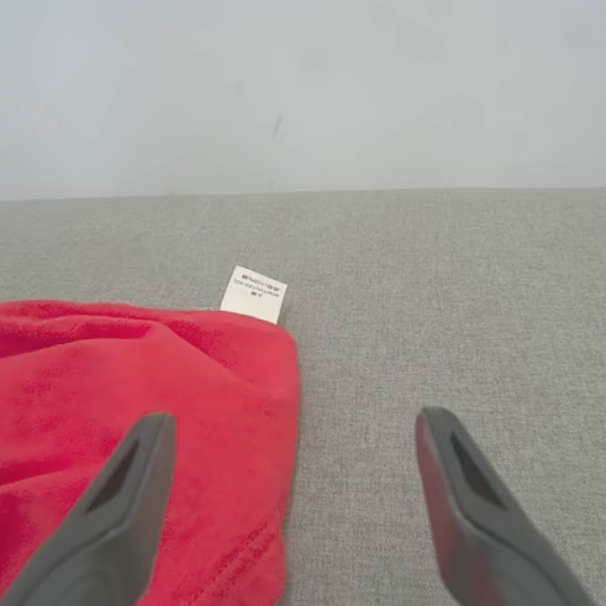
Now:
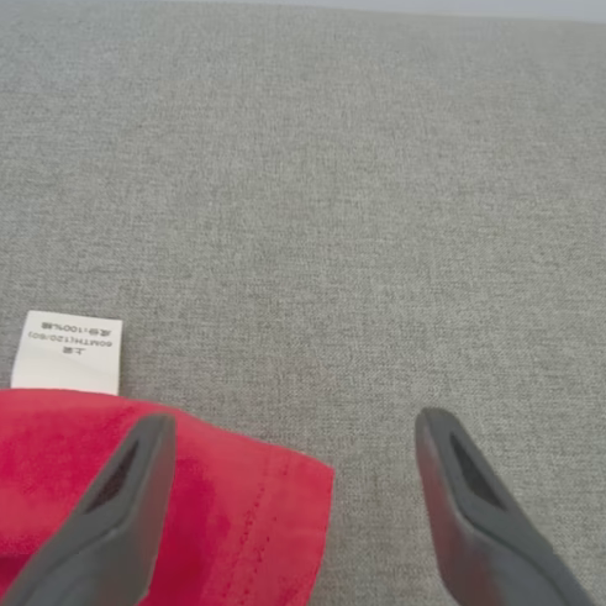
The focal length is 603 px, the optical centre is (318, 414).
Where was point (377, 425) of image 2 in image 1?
[570, 409]
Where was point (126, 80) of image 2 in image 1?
[354, 226]
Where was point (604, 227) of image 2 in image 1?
out of view
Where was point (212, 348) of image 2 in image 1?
[440, 364]
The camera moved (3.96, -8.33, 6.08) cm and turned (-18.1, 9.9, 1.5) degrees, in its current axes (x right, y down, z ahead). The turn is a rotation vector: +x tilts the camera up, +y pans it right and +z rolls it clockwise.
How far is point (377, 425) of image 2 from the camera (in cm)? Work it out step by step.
Match in image 1: (570, 409)
Lens distortion: small
Corrected for the turn = (570, 409) rotated by (18.1, -9.9, -1.5) degrees = (461, 211)
Disparity in y = 211 - 425 = -214 px
Pixels from centre = 211 - 414 = -203 px
Depth = (focal length * move down - pixels from centre * move ahead) / disparity = (603 * (-8.33) - (-203) * 6.08) / (-214) = (-5022.99 - (-1234.24)) / (-214) = -3788.75 / (-214) = 17.7 cm
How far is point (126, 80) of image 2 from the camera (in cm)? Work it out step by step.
Match in image 1: (354, 226)
Lens distortion: small
Corrected for the turn = (354, 226) rotated by (18.1, -9.9, -1.5) degrees = (237, -17)
Disparity in x = 237 - 126 = 111 px
Pixels from centre = 237 - 318 = -81 px
Depth = (focal length * move right - pixels from centre * move ahead) / disparity = (603 * 3.96 - (-81) * 6.08) / 111 = (2387.88 - (-492.48)) / 111 = 2880.36 / 111 = 25.9 cm
